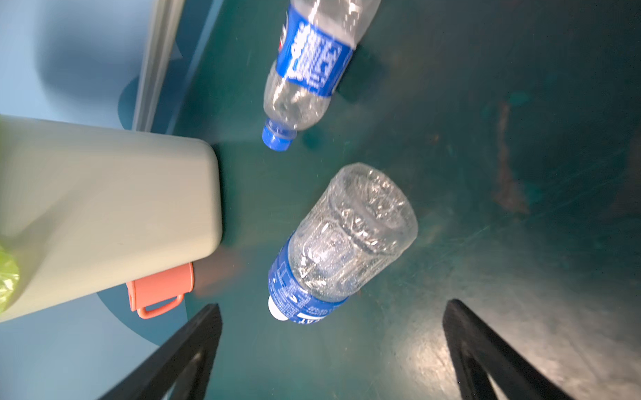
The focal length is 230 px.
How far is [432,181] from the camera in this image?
0.15 meters

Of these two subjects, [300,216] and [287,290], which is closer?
[287,290]

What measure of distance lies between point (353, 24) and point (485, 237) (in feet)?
0.50

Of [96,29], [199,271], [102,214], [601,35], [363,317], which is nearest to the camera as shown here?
[601,35]

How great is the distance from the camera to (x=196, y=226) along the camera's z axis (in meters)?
0.38

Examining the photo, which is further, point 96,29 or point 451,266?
point 96,29

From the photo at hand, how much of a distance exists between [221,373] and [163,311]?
0.706 ft

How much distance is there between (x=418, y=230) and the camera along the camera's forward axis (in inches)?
6.46

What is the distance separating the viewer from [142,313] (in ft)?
1.86

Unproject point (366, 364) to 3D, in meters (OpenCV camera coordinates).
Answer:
(0.040, 0.132, 0.213)

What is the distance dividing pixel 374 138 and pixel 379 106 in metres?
0.02

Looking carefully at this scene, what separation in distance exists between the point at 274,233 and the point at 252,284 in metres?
0.11

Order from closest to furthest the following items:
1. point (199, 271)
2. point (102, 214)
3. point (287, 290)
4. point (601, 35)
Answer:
1. point (601, 35)
2. point (287, 290)
3. point (102, 214)
4. point (199, 271)

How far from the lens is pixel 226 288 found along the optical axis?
44.5 centimetres

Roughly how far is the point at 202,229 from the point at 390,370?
325mm

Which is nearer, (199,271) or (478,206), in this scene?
(478,206)

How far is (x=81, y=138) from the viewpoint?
0.29 m

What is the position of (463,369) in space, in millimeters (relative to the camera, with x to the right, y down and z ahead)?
(51, 55, 86)

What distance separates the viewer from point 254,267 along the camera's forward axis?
35.6cm

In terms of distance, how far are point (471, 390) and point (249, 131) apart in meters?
0.33

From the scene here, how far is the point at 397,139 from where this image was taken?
6.61 inches

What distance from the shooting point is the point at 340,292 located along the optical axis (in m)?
0.16

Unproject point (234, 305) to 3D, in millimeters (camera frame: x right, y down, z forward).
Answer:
(-147, 168, 423)
